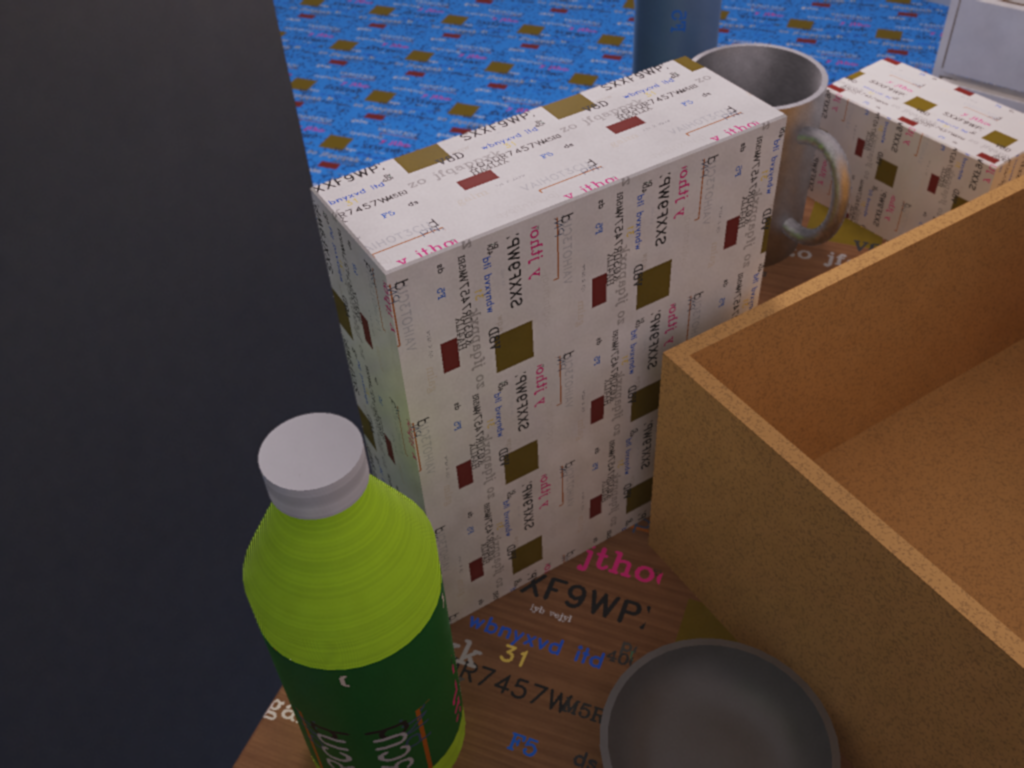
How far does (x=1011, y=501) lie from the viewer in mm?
469

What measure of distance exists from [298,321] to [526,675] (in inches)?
23.61

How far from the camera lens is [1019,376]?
20.76 inches

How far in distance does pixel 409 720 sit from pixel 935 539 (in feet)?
0.841

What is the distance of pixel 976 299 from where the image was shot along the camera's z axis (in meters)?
0.487

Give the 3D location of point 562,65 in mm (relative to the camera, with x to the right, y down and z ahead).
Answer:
(128, -809, 2549)

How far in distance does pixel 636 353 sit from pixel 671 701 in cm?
14.0

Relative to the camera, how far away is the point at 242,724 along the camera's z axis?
1.030m

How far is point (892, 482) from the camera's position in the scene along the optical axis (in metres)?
0.480

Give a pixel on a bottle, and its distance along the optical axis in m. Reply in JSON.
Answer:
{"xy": [353, 604], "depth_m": 0.300}

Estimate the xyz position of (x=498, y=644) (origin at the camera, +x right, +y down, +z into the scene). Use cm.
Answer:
(-0.6, 11.2, 43.1)

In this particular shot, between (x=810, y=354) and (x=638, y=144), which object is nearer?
(x=638, y=144)

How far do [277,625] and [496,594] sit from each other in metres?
0.154

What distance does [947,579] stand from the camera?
0.994ft

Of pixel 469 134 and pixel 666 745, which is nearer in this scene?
pixel 469 134

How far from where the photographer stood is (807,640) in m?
0.376

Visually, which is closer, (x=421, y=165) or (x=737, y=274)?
(x=421, y=165)

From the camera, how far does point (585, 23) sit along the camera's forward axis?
271.7 centimetres
